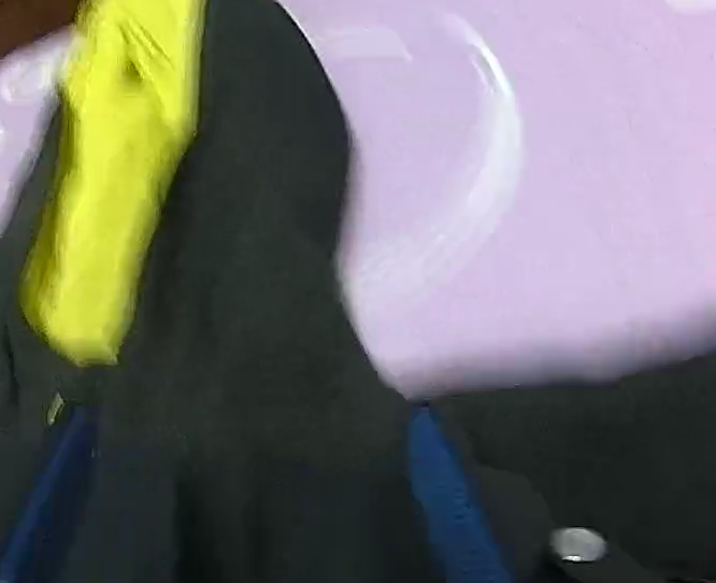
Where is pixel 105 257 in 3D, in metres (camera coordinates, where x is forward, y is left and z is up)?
(0.230, 0.092, 0.012)

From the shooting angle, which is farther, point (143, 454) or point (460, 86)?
point (460, 86)

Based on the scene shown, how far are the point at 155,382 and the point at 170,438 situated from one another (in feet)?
0.068

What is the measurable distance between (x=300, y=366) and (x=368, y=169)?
0.280 ft

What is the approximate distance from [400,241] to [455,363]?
0.049 metres

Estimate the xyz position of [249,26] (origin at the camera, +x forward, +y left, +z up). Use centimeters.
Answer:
(27.3, 4.6, 11.7)

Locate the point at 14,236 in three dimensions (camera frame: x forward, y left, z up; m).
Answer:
(0.258, 0.148, 0.023)

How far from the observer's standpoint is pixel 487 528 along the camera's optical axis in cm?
8.5

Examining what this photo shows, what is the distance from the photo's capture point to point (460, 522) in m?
0.093

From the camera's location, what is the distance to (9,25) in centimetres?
97.1

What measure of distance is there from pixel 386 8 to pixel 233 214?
133 millimetres

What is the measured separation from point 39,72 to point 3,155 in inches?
3.02

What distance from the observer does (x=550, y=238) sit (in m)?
0.192

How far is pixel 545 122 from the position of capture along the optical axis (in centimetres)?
21.5

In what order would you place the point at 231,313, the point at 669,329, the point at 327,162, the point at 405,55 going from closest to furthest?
the point at 669,329 < the point at 231,313 < the point at 327,162 < the point at 405,55

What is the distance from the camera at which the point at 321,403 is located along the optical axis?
0.573 feet

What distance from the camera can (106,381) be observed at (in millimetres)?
202

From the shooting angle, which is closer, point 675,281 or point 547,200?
point 675,281

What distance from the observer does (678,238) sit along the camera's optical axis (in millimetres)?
175

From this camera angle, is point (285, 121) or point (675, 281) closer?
point (675, 281)

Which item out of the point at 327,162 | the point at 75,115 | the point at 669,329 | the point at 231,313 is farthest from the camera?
the point at 75,115

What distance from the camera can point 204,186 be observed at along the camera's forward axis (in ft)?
0.741

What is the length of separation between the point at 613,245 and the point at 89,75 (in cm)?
25.9
